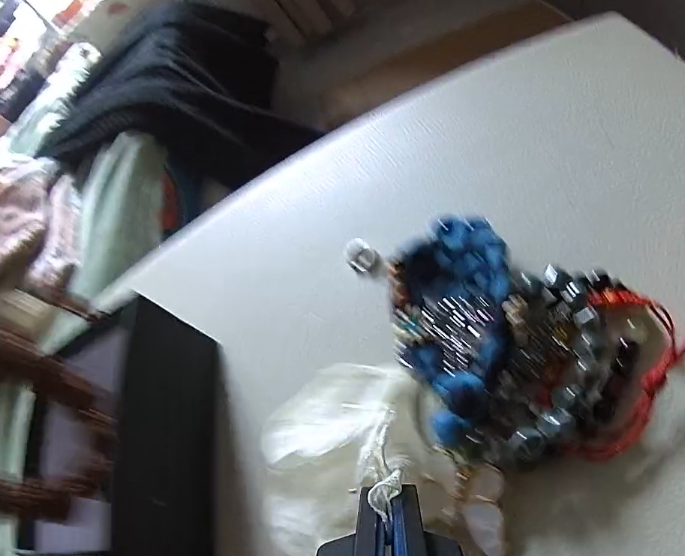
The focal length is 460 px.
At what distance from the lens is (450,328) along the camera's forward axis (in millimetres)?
148

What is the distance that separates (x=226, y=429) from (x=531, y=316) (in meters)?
0.142

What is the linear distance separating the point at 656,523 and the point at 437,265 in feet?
0.377

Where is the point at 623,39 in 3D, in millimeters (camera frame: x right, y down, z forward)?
(145, -143, 197)

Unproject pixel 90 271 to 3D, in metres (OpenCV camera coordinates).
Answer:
(-0.249, -0.019, 0.413)

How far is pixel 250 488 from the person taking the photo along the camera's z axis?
0.177 metres

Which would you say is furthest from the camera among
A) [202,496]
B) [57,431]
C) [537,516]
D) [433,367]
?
[57,431]

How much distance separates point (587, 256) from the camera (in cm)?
15.2

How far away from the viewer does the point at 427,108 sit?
24.2 cm

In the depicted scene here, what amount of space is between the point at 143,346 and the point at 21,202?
46.8 cm

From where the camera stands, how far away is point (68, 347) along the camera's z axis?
8.64 inches

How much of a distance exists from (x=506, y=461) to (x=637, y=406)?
0.150 ft

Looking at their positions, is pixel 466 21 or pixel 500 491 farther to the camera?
pixel 466 21

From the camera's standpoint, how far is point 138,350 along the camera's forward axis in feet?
0.597

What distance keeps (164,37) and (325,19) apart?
0.679 m

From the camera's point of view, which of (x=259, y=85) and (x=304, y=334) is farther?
(x=259, y=85)

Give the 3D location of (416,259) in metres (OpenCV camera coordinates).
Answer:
(0.027, -0.007, 0.171)

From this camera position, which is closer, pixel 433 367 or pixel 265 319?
pixel 433 367

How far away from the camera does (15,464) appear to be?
31.7 cm

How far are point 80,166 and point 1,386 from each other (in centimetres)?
32.9

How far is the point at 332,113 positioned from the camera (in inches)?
45.27

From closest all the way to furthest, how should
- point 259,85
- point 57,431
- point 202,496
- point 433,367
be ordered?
point 433,367, point 202,496, point 57,431, point 259,85

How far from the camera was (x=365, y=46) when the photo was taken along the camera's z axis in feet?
4.192
